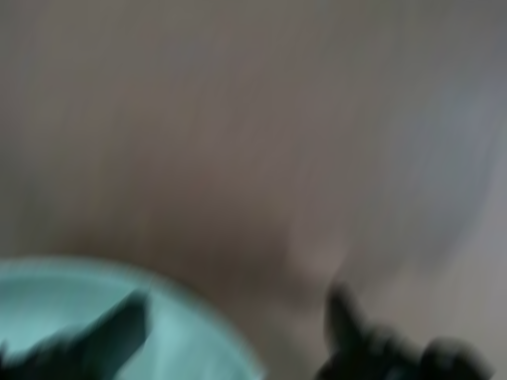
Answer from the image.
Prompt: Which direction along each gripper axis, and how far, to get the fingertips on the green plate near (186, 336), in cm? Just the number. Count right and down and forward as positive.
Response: [-2.4, +1.7, -1.2]

